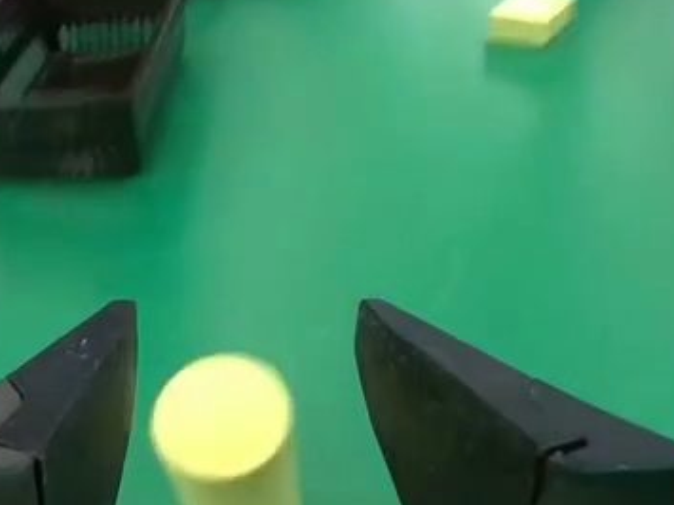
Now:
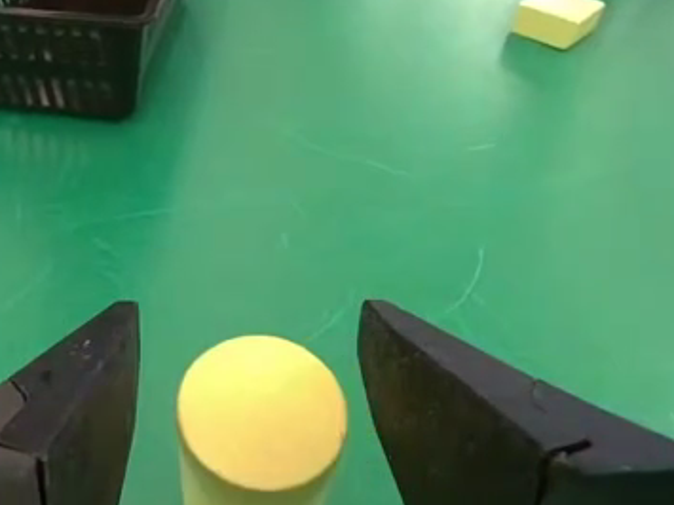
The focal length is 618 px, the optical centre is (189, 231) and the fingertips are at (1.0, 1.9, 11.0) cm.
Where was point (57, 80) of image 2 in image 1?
[70, 152]
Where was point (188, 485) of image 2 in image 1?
[185, 495]
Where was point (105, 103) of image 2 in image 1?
[113, 164]
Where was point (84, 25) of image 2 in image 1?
[82, 104]
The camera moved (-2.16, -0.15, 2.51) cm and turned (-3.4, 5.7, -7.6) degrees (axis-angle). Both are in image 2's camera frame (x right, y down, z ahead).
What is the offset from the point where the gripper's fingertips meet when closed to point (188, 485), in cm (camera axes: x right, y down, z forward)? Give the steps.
In image 1: (185, 495)
Lens distortion: small
Corrected for the turn = (185, 495) rotated by (3.4, -5.7, 7.6) degrees = (92, 448)
Disparity in x = 92 - 188 = -96 px
Pixels from centre = 92 - 189 = -97 px
Depth = (focal length * move right - pixels from centre * move ahead) / disparity = (618 * (-2.16) - (-97) * 2.51) / (-96) = (-1334.88 - (-243.47)) / (-96) = -1091.41 / (-96) = 11.4 cm
Right of the camera = (x - centre x) * depth / focal length = (188 - 189) * 11.4 / 618 = 0.0 cm
Down from the camera = (y - centre y) * depth / focal length = (485 - 231) * 11.4 / 618 = 4.7 cm
From the fingertips = (right, down, depth) - fingertips = (0.0, 4.7, 11.4) - (1.0, 1.9, 11.0) = (-1.0, 2.8, 0.4) cm
Would the fingertips close on that exact spot? no
